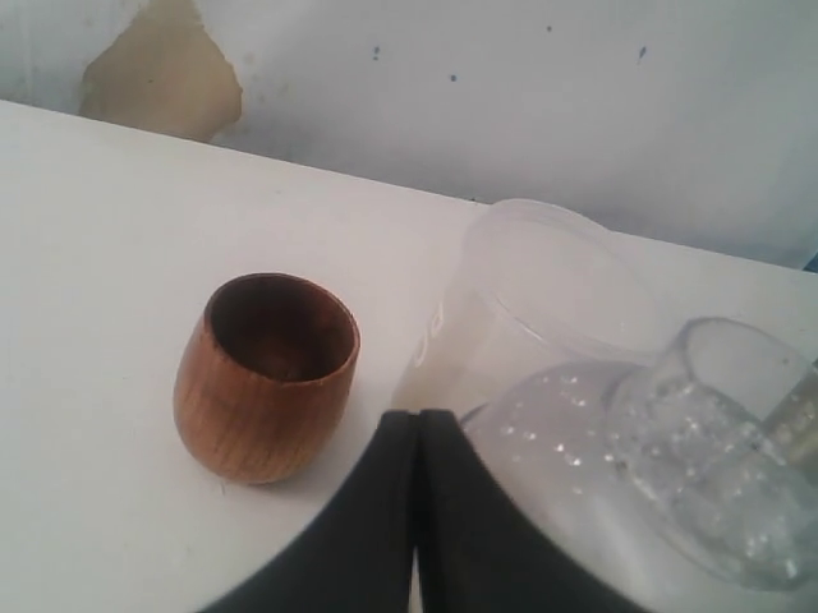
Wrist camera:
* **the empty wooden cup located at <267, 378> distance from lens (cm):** 24
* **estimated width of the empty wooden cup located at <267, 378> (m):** 0.07
